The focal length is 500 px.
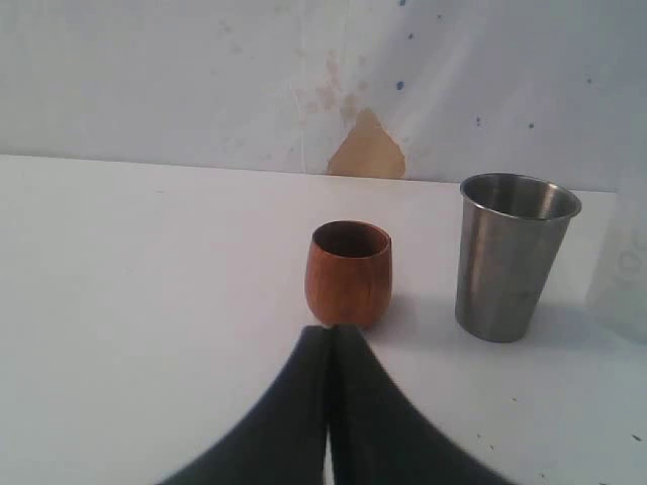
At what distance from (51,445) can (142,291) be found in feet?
0.535

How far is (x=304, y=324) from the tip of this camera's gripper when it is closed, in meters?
0.303

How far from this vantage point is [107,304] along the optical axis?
0.432 metres

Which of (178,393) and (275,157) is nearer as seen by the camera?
(178,393)

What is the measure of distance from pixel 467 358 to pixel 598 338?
12.0 cm

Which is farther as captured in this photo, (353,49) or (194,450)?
(353,49)

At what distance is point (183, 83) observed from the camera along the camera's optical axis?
672mm

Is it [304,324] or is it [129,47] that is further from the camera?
[129,47]

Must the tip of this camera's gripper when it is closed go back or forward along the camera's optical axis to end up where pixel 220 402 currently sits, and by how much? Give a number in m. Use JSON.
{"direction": "forward", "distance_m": 0.221}

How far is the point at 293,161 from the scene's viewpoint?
0.716 m

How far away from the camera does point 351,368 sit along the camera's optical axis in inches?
3.67

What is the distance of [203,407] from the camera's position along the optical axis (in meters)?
0.335

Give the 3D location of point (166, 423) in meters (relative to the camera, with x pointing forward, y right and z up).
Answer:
(0.323, -0.100, -0.131)

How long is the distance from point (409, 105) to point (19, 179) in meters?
0.523

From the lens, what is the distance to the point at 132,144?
0.721 meters

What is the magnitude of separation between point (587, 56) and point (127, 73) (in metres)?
0.590

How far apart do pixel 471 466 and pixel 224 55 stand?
652 millimetres

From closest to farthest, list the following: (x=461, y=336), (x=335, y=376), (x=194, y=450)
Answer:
(x=335, y=376) → (x=194, y=450) → (x=461, y=336)

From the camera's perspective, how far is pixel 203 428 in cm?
32.0

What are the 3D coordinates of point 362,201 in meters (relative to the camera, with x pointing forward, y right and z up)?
(0.650, 0.053, 0.025)

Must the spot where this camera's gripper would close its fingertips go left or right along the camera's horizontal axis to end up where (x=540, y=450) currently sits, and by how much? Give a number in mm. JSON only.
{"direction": "right", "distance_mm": 134}

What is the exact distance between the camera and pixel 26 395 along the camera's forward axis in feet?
1.111

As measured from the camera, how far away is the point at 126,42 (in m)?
0.651

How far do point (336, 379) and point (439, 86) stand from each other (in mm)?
611

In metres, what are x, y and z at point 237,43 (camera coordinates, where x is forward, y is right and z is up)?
(0.642, -0.108, 0.227)

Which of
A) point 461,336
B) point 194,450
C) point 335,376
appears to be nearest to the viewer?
point 335,376

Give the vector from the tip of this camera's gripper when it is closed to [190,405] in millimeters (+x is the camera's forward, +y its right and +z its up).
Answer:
(217, -90, -93)
